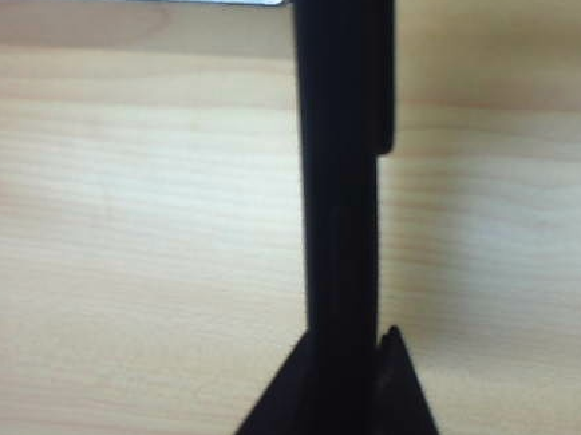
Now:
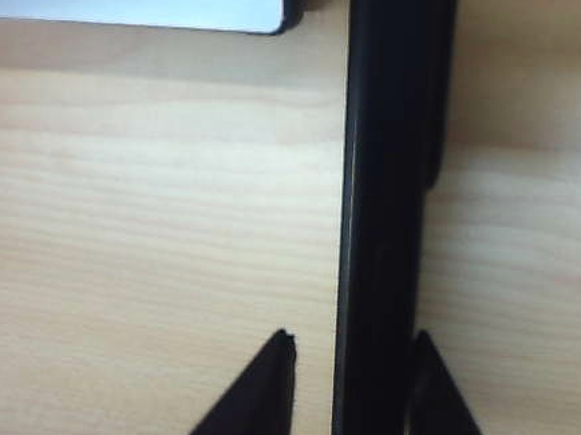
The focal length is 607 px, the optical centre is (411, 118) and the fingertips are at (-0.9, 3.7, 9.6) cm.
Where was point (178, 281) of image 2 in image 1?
[191, 236]
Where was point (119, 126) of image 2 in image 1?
[145, 96]
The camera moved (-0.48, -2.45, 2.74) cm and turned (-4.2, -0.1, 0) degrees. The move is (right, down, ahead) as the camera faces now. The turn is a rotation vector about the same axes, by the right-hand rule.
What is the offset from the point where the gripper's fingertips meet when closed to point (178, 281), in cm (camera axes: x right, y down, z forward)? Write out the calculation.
Same point in image 1: (191, 236)
Lens distortion: small
With the camera's turn undone = (191, 236) rotated by (4.2, 0.1, 0) degrees = (195, 190)
Shift in y = 190 - 281 = -91 px
Pixels from centre = 190 - 118 = 72 px
Depth = (focal length * move down - pixels from centre * move ahead) / shift = (607 * (-2.45) - 72 * 2.74) / (-91) = (-1487.15 - 197.28) / (-91) = -1684.43 / (-91) = 18.5 cm
Right of the camera = (x - centre x) * depth / focal length = (178 - 411) * 18.5 / 607 = -7.1 cm
Down from the camera = (y - centre y) * depth / focal length = (281 - 118) * 18.5 / 607 = 5.0 cm
From the fingertips = (right, down, depth) - fingertips = (-7.1, 5.0, 18.5) - (-0.9, 3.7, 9.6) = (-6.2, 1.3, 8.9) cm
Between the fingers? no
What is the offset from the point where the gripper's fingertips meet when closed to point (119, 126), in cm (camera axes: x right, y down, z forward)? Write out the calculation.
Same point in image 1: (145, 96)
Lens distortion: small
With the camera's turn undone = (145, 96) rotated by (4.2, 0.1, 0) degrees = (145, 51)
Shift in y = 51 - 126 = -75 px
Pixels from centre = 51 - 118 = -67 px
Depth = (focal length * move down - pixels from centre * move ahead) / shift = (607 * (-2.45) - (-67) * 2.74) / (-75) = (-1487.15 - (-183.58)) / (-75) = -1303.57 / (-75) = 17.4 cm
Right of the camera = (x - centre x) * depth / focal length = (119 - 411) * 17.4 / 607 = -8.4 cm
Down from the camera = (y - centre y) * depth / focal length = (126 - 118) * 17.4 / 607 = 0.2 cm
From the fingertips = (right, down, depth) - fingertips = (-8.4, 0.2, 17.4) - (-0.9, 3.7, 9.6) = (-7.5, -3.5, 7.8) cm
Between the fingers? no
